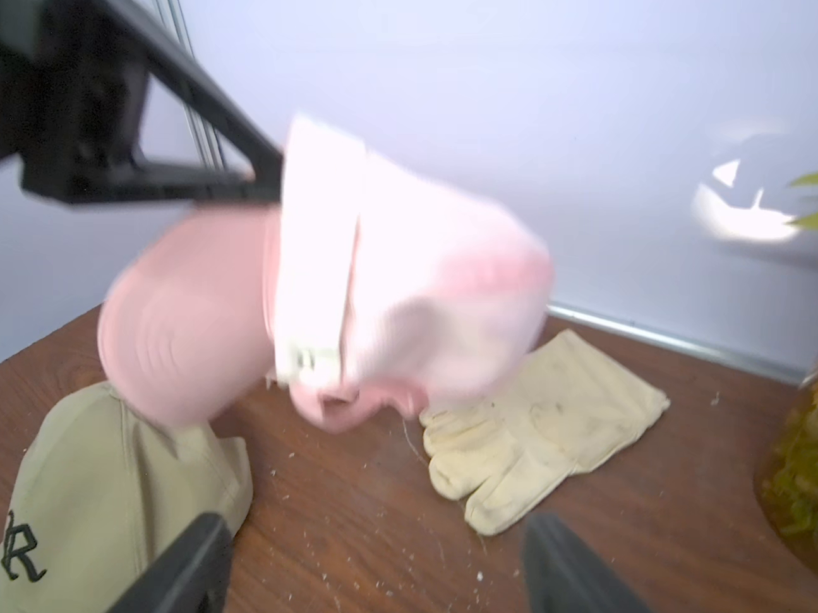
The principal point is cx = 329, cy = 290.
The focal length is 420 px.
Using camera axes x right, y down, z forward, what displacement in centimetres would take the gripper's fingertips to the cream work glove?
(17.8, 7.6, 32.3)
